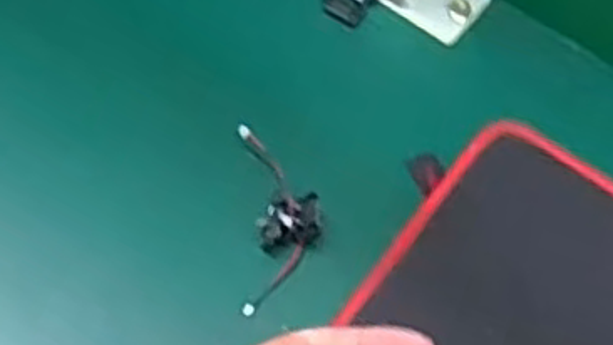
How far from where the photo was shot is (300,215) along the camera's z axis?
466 mm

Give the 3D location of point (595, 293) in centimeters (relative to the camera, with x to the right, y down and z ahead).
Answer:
(13.2, 5.6, 47.4)

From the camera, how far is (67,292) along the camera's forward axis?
46.6 centimetres

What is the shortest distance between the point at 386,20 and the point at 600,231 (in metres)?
0.147

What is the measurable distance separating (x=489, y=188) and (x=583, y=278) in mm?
60

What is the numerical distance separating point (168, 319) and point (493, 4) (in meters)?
0.231

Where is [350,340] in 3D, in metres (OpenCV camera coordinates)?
(0.017, 0.063, 0.384)

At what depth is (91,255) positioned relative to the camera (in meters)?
0.473

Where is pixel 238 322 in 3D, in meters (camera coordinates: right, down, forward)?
(-0.030, 0.067, 0.461)

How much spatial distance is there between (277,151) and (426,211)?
0.247 ft

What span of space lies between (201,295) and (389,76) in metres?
0.143

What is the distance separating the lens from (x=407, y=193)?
0.487m

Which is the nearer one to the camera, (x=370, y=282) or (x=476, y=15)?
(x=370, y=282)

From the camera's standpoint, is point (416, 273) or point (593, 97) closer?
point (416, 273)

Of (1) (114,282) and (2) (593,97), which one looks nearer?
(1) (114,282)

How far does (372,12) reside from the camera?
0.525 m

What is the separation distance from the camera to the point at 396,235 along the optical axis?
1.571 feet

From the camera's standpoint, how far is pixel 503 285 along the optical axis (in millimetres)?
477

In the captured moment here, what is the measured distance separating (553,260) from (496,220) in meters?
0.032

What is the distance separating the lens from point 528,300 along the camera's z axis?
1.557ft

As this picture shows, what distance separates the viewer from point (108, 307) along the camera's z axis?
1.516 feet
